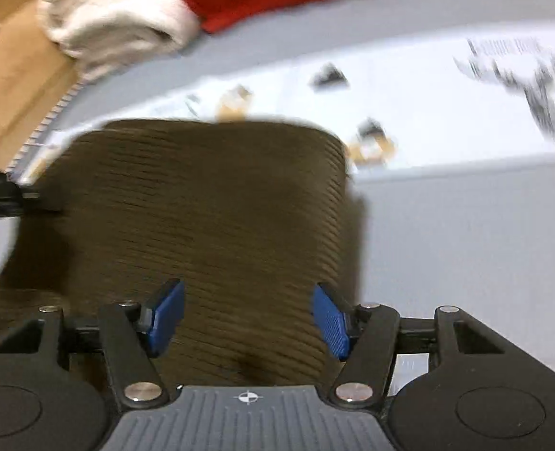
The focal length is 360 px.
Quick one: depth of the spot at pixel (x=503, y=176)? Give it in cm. 30.2
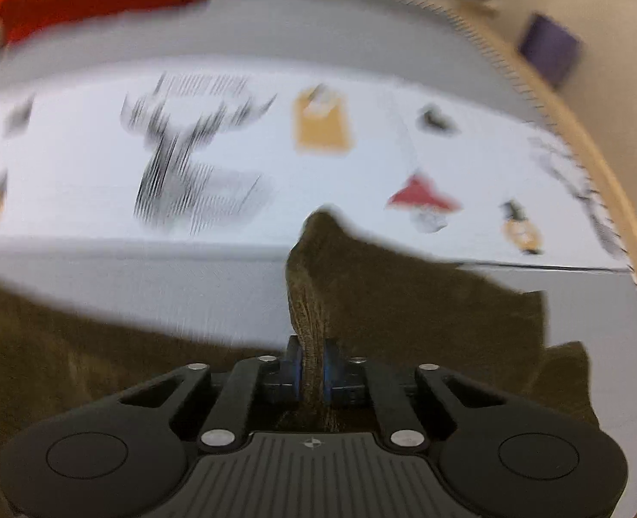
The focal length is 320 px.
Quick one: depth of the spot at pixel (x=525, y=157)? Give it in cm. 39.8
